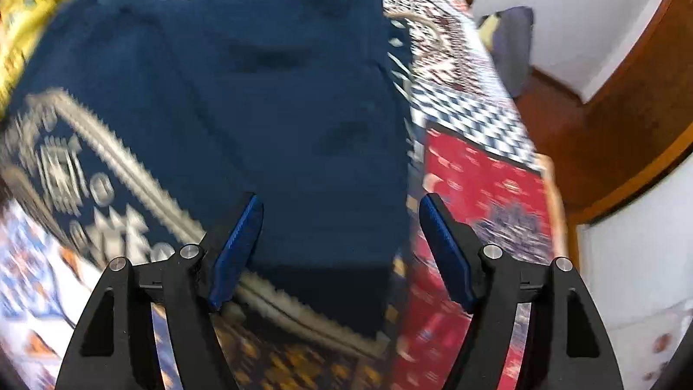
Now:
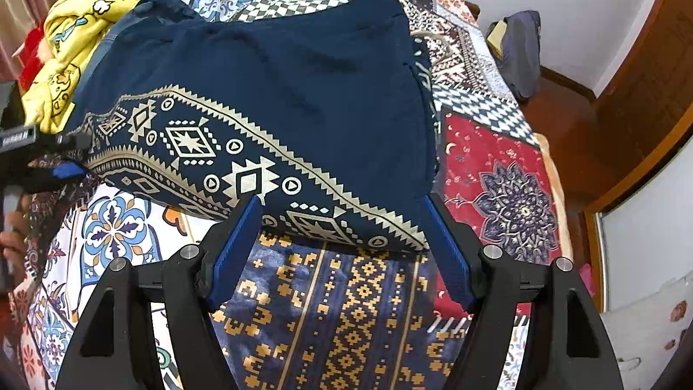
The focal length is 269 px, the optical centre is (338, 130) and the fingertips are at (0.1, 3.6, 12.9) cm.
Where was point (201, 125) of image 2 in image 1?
[72, 153]
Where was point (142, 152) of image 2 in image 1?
[26, 178]
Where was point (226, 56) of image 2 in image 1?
[133, 45]
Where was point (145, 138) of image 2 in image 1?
[27, 161]
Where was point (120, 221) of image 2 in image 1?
[24, 249]
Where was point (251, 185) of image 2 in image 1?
[119, 249]
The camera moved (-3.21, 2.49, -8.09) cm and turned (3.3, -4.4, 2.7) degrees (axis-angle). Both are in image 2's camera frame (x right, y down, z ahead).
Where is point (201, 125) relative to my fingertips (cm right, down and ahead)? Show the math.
Match in image 1: (72, 153)
Lens distortion: too large to triangulate
Estimated depth ~ 17.7 cm
Right of the camera ~ -9.9 cm
Down from the camera ~ -0.4 cm
Offset = (right, down, depth) - fingertips = (-9.9, -0.4, 17.7) - (0.1, 3.6, 12.9) = (-10.0, -4.0, 4.8) cm
Between the fingers? no
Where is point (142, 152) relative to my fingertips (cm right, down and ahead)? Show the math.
Match in image 1: (26, 178)
Lens distortion: too large to triangulate
Estimated depth ~ 16.7 cm
Right of the camera ~ -15.1 cm
Down from the camera ~ 1.7 cm
Offset = (right, down, depth) - fingertips = (-15.1, 1.7, 16.7) - (0.1, 3.6, 12.9) = (-15.2, -1.9, 3.8) cm
Between the fingers? no
